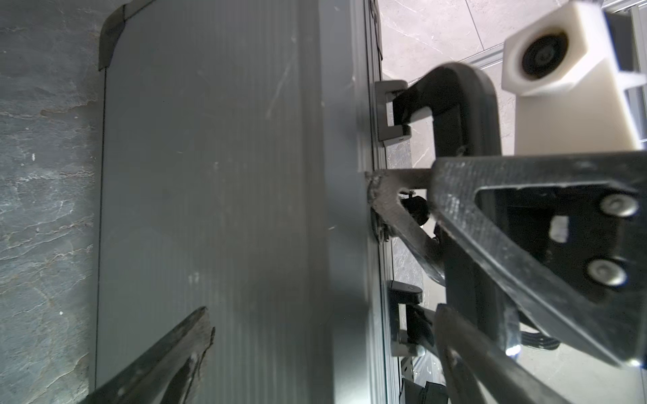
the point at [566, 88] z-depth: 10 cm.
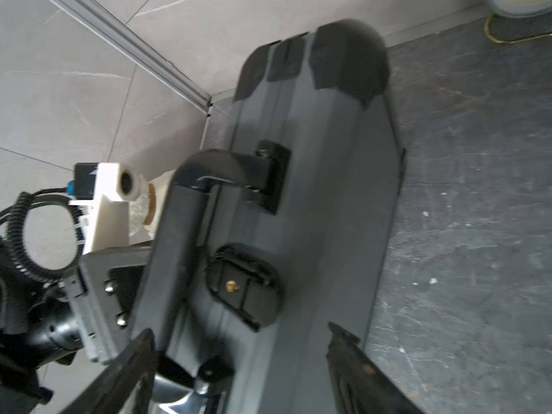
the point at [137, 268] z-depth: 14 cm.
